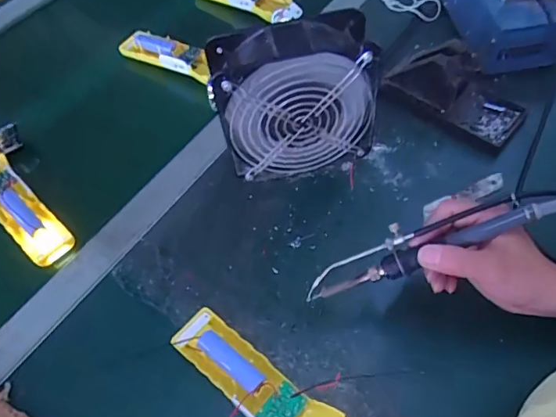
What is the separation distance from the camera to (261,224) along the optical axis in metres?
0.47

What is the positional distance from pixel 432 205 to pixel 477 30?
0.23 m

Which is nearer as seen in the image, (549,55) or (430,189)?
(430,189)

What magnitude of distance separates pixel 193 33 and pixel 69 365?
0.86 meters

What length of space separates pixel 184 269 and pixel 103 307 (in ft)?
0.27

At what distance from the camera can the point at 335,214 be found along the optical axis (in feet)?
1.53

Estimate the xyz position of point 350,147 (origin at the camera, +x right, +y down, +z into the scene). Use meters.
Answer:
(0.076, -0.063, 0.477)

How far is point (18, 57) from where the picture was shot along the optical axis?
1.18 metres

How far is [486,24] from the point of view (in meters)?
0.53

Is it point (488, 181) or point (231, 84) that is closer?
point (231, 84)

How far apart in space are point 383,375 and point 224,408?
135 mm

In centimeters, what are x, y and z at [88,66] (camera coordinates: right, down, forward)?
(-48.6, -36.4, 123.0)

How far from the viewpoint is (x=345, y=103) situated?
429mm

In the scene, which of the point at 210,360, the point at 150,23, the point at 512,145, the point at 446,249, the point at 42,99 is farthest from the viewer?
the point at 42,99

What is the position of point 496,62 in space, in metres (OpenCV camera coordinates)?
(0.259, -0.173, 0.540)

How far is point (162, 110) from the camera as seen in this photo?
51.46 inches

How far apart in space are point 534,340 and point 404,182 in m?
0.19

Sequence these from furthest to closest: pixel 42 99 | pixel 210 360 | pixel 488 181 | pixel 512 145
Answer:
1. pixel 42 99
2. pixel 512 145
3. pixel 488 181
4. pixel 210 360

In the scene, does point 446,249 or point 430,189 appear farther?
point 430,189

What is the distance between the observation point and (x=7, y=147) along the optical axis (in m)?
0.55

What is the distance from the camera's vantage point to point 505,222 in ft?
1.09

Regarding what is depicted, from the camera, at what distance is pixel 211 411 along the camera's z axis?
37.3 cm

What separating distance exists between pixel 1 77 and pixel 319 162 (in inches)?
41.81
